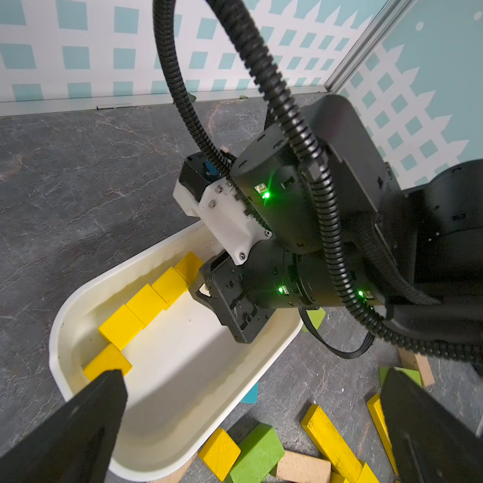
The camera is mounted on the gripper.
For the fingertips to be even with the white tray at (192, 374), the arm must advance 0.140 m.
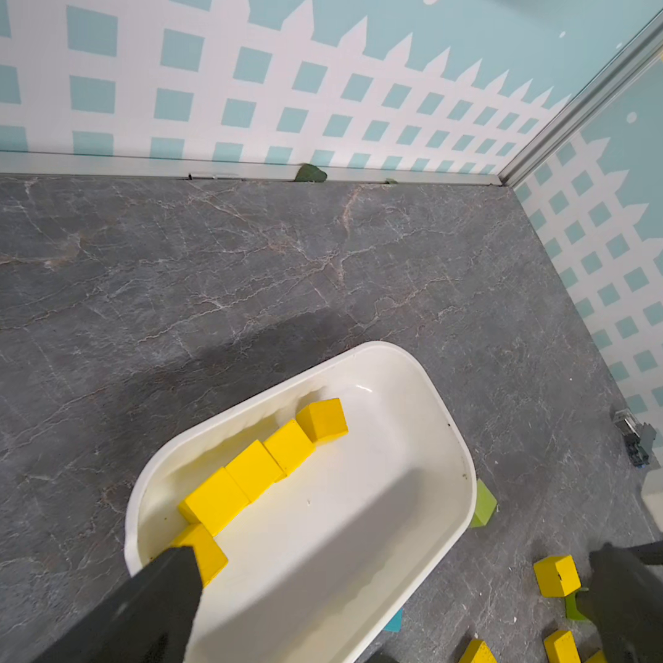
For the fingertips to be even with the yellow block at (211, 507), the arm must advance 0.130 m.
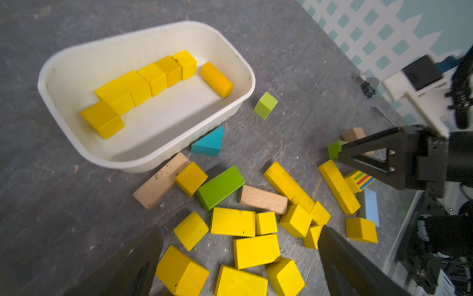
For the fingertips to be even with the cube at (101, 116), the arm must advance 0.134 m.
